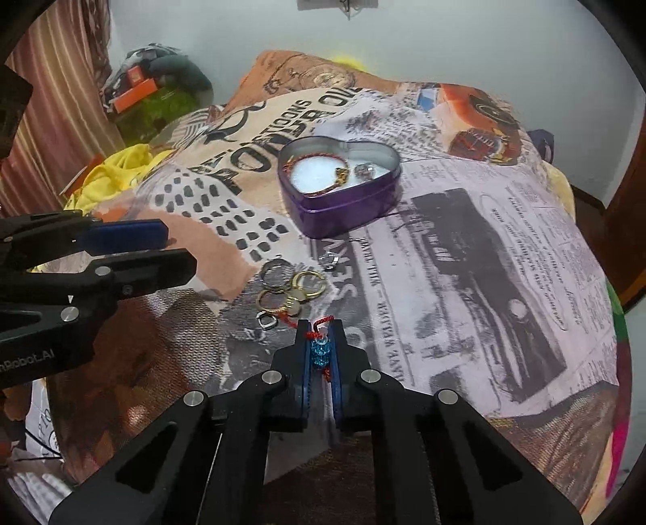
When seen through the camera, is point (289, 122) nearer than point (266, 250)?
No

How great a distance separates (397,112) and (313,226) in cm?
23.0

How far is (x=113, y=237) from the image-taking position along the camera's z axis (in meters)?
0.10

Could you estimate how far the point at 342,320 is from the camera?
0.13m

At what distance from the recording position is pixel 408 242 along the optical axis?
156mm

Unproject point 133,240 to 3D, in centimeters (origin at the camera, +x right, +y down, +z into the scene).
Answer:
(-10.4, -1.5, 11.5)

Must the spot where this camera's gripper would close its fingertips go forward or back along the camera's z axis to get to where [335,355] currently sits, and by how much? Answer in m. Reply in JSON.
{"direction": "back", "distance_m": 0.041}

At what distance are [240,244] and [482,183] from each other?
0.22 metres

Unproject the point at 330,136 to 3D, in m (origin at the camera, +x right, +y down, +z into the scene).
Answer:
(0.017, -0.144, 0.248)

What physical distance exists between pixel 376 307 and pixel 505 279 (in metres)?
0.09

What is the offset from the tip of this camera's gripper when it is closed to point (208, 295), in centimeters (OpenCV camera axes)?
(-6.0, -2.0, 0.1)

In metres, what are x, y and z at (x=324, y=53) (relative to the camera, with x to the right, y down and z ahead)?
(0.050, -1.148, 0.975)

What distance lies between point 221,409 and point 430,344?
9.7 centimetres

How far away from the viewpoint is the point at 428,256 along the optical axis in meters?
0.14

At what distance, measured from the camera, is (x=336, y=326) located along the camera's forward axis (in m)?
0.11

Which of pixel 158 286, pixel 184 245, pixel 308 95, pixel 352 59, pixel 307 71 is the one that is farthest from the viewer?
pixel 352 59

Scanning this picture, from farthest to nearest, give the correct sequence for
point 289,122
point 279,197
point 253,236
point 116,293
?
point 289,122
point 279,197
point 253,236
point 116,293

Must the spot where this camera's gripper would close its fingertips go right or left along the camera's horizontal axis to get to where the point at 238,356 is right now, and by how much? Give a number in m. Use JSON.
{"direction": "left", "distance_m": 0.039}

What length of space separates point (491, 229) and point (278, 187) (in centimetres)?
18.3

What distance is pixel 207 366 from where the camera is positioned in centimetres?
10.8

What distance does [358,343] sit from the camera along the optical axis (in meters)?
0.12

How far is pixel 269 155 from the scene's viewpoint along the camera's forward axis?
0.748ft

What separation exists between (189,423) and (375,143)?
0.726 feet

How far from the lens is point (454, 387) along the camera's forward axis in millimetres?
91

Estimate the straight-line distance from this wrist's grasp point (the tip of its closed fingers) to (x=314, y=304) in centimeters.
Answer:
1.8

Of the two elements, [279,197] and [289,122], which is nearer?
[279,197]

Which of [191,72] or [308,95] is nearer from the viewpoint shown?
[308,95]
